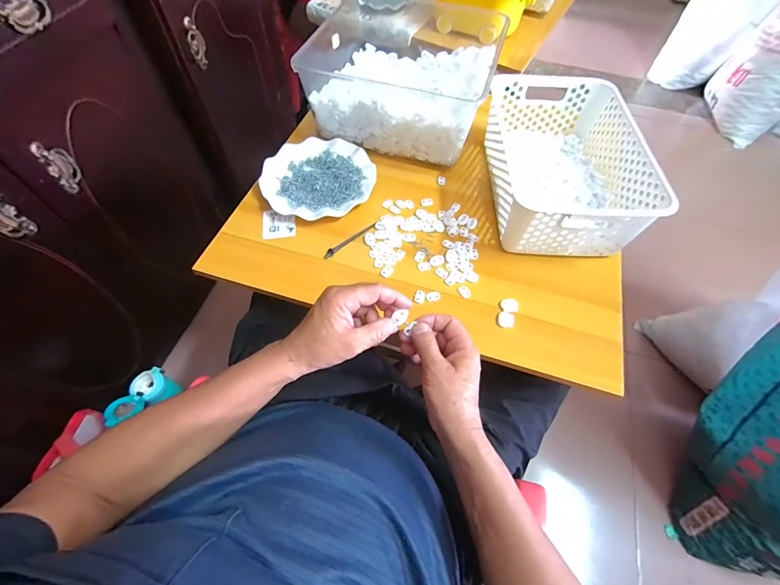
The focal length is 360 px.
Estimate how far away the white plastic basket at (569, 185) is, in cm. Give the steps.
Edges: (493, 198), (677, 198)
Real size: about 28.7 cm
Apparent size = 677 - 493 = 184 px
Depth = focal length * real size / apparent size = 360 * 28.7 / 184 = 56.2 cm
